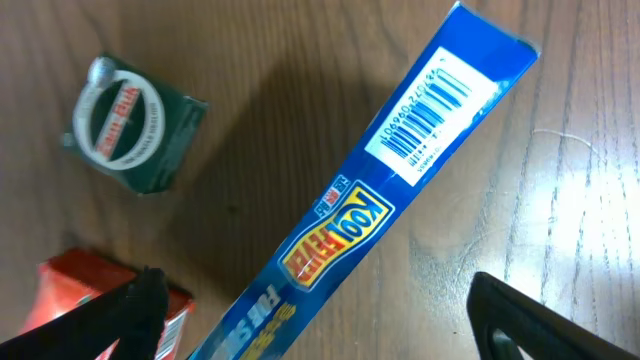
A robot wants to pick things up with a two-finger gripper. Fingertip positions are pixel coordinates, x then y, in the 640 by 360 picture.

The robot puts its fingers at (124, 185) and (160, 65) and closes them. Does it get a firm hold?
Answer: Yes

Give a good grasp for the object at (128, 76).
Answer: [[116, 185], [180, 68]]

